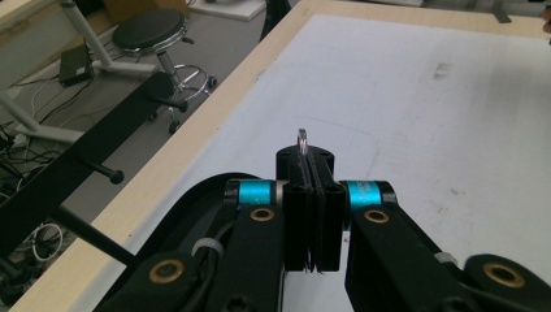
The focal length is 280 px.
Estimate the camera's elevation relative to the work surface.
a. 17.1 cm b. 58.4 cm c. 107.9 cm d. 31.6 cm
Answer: d
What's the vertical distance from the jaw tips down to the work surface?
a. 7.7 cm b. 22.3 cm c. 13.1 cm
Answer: b
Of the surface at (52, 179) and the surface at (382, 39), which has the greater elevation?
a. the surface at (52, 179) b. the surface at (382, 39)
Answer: a
